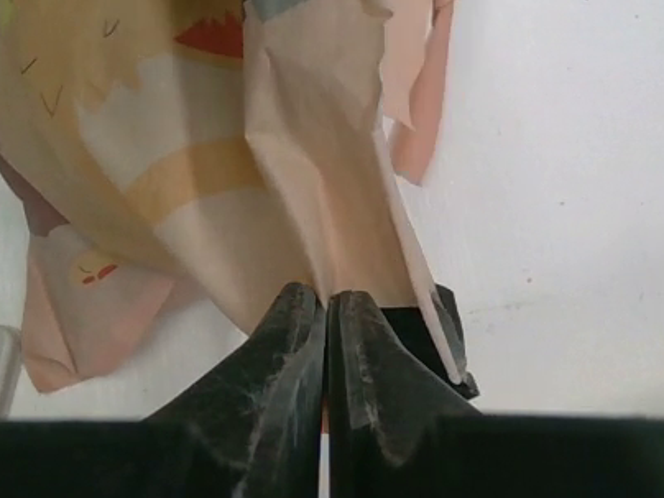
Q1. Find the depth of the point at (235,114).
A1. 6.7 inches.

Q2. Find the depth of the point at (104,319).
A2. 10.0 inches.

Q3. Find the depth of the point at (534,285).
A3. 12.7 inches.

